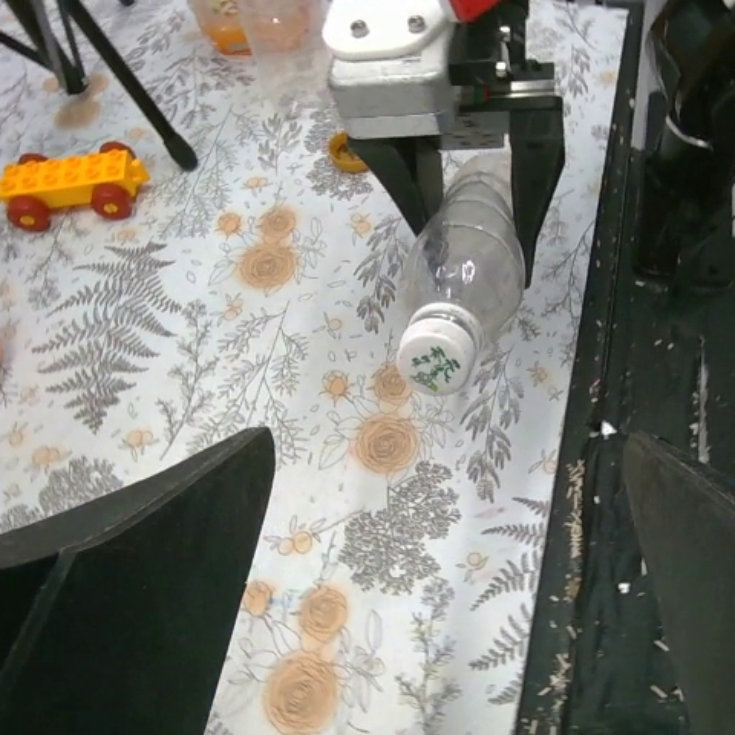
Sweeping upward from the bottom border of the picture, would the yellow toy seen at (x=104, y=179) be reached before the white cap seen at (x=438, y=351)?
no
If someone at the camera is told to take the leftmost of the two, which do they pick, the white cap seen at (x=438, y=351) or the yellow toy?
the yellow toy
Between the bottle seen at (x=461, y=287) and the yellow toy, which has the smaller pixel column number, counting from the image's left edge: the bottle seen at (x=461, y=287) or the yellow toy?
the yellow toy
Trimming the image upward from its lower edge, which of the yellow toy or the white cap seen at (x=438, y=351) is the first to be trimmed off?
the white cap
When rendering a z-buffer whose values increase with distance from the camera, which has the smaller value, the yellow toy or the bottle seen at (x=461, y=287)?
the bottle
